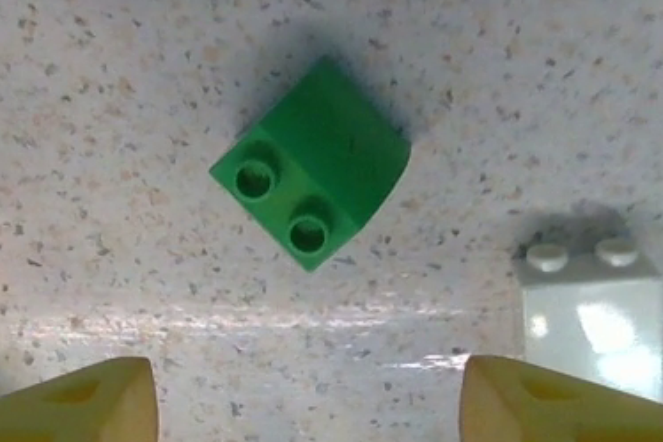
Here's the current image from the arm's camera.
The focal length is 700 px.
Question: Scanning the photo from its right edge to its left, does the centre come after or before the white lego at pixel [591, 306]?
a. before
b. after
Answer: b

Question: Does nudging the small green brick at pixel [316, 167] toward the left edge of the picture mean closing in on the white lego at pixel [591, 306] sideways?
a. yes
b. no
Answer: b

Question: If y coordinates were measured upward from the bottom edge of the photo, which of the white lego at pixel [591, 306] or the small green brick at pixel [316, 167] would have the smaller y?
a. the white lego
b. the small green brick
Answer: a

